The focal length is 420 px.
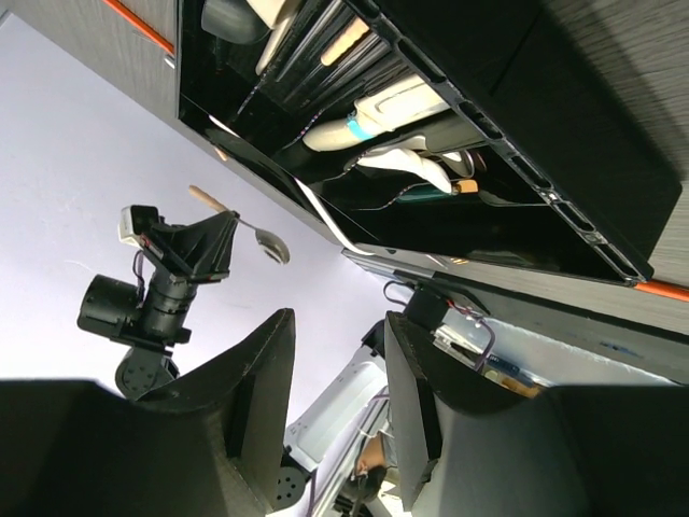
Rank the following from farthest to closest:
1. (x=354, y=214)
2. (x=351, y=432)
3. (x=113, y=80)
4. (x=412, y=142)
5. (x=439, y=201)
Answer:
1. (x=351, y=432)
2. (x=113, y=80)
3. (x=354, y=214)
4. (x=439, y=201)
5. (x=412, y=142)

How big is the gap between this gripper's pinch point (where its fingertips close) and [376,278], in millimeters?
859

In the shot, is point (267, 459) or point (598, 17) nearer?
point (267, 459)

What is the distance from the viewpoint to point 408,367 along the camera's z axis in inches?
3.54

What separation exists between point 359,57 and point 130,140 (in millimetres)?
658

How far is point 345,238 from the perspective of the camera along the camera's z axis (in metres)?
0.444

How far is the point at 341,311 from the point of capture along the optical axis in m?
0.986

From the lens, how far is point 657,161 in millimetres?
172

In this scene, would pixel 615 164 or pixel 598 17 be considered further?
pixel 615 164

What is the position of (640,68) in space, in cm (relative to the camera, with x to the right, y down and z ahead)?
(10.2, -6.6, 14.5)

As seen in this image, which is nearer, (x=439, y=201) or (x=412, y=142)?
(x=412, y=142)

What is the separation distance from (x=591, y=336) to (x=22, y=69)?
2.938 ft

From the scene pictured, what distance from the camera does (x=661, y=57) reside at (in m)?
0.138

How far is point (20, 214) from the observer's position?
0.691 meters

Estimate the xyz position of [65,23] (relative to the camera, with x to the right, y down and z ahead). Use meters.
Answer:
(-0.345, -0.289, 0.513)

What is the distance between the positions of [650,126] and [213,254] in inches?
17.09

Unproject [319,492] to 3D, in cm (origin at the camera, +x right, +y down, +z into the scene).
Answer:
(-6.2, 54.6, 97.4)

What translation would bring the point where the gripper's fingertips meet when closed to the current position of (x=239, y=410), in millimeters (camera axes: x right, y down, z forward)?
(-15, 8, -78)

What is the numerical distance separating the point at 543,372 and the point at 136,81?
2.809 feet

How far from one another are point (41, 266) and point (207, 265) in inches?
16.44

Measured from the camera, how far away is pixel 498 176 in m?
0.225

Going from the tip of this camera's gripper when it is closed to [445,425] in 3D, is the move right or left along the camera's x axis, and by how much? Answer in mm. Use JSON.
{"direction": "right", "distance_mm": 17}

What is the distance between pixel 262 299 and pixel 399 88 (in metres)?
0.732

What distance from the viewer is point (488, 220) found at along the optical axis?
303 mm

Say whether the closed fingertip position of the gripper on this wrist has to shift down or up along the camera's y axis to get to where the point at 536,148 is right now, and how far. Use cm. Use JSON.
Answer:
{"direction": "up", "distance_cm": 5.5}

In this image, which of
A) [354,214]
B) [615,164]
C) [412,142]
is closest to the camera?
[615,164]

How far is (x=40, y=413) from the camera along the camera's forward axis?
0.107 feet
